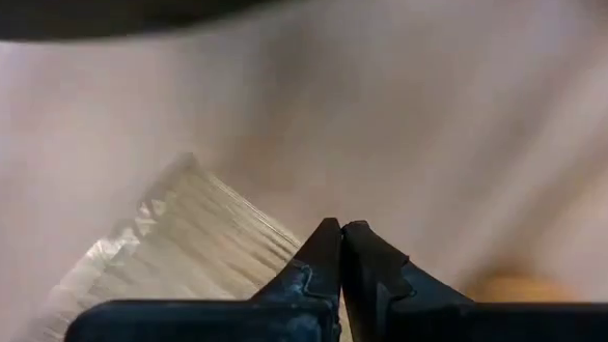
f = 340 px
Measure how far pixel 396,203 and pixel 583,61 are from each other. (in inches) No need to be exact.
4 in
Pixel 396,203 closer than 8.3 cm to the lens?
no
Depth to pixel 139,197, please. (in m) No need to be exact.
0.16 m
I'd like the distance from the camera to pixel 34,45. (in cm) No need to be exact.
14 cm
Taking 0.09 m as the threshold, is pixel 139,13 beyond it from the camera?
yes
